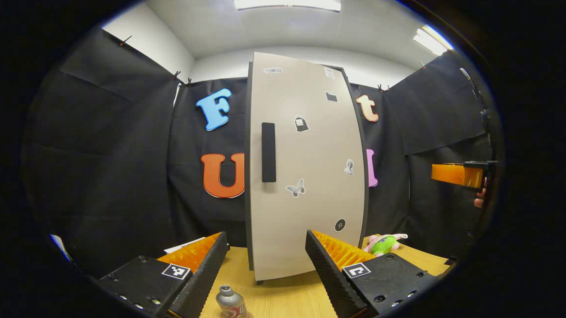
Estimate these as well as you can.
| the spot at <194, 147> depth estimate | 86.4 centimetres |
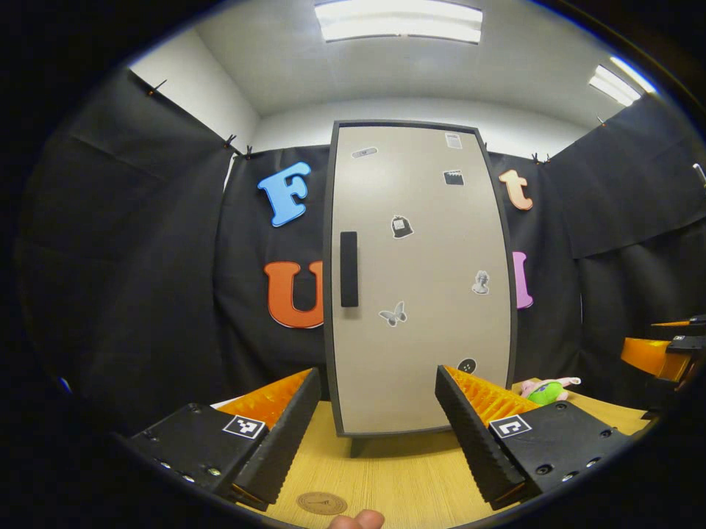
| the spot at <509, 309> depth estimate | 39.3 centimetres |
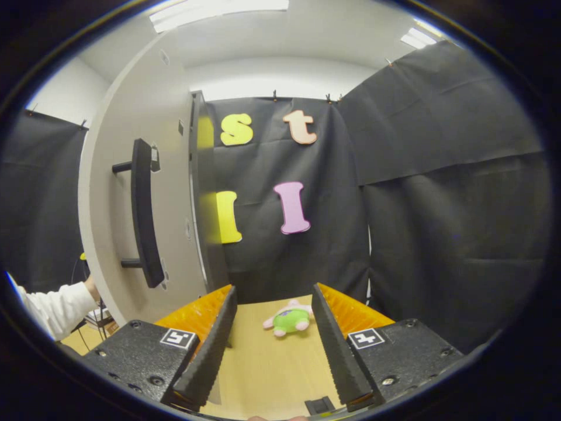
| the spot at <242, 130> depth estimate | 96.7 centimetres |
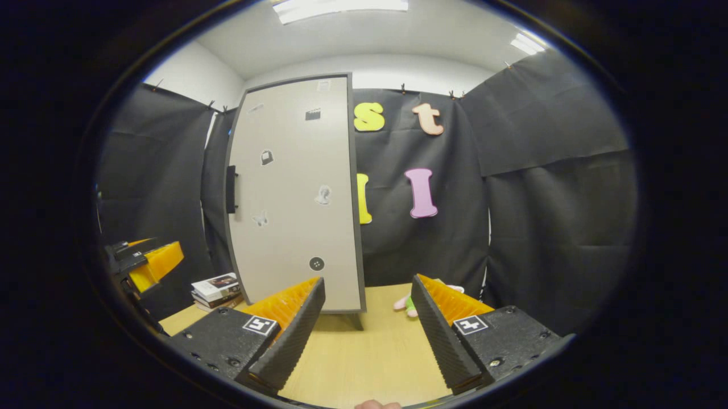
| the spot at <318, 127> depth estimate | 43.8 centimetres |
